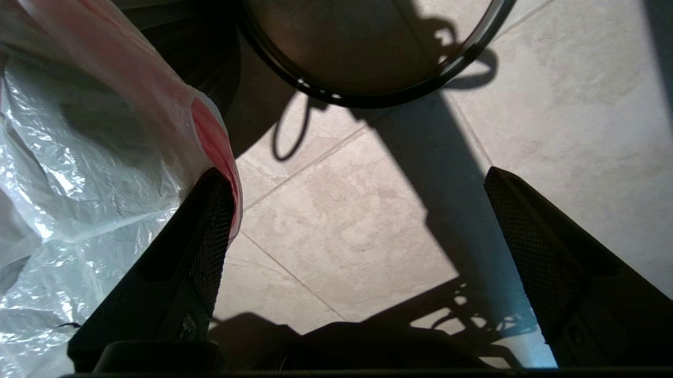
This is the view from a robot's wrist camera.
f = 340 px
**Okay, how far behind pixel column 396, row 116 does pixel column 624, row 252 sit, in cm? Roughly is fine.**
That's about 9 centimeters.

**depth from camera for pixel column 310, row 340
Measure in cm. Roughly is fine.**
The camera is 57 centimeters from pixel column 310, row 340.

**distance camera pixel column 448, row 78
Measure in cm. Roughly is fine.**
32 centimeters or so.

**In this image, is pixel column 430, row 130 over 89 centimeters away from the camera?**
no

**Tell me how far into the scene pixel column 373, row 84 sits, measured from the camera. Measure in cm. Roughly is fine.**
34 centimeters or so.

**So how far away from us is pixel column 591, row 114 in this picture, in cm? Roughly is fine.**
I'd say 35 centimeters.

**How far apart, point to point, are pixel column 591, row 114 and pixel column 448, row 78, in cm? Roughly is fine.**
Estimated: 17 centimeters.

